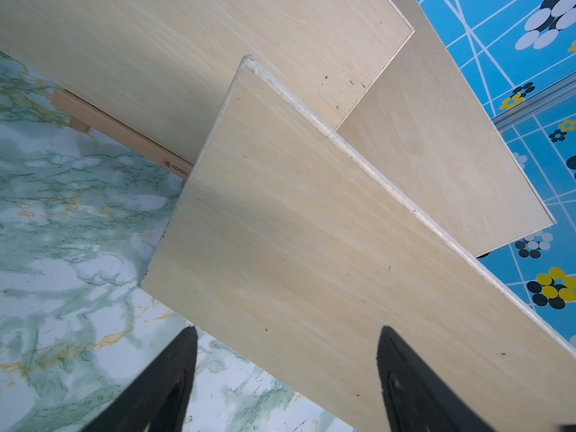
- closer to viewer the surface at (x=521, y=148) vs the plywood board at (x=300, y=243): The plywood board at (x=300, y=243).
